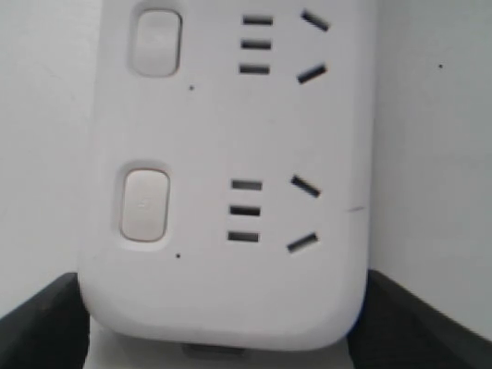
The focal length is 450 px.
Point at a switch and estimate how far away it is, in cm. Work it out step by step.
Pixel: (155, 51)
Opposite edges: (133, 41), (179, 44)
Size in pixels = sqrt((179 - 133)^2 + (44 - 41)^2) = 46 px
Actual size: about 1.2 cm
Distance = focal length * actual size / size in pixels = 450 * 1.2 / 46 = 11.7 cm
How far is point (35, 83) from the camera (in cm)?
14.7
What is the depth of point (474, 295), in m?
0.13
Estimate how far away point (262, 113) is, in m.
0.11
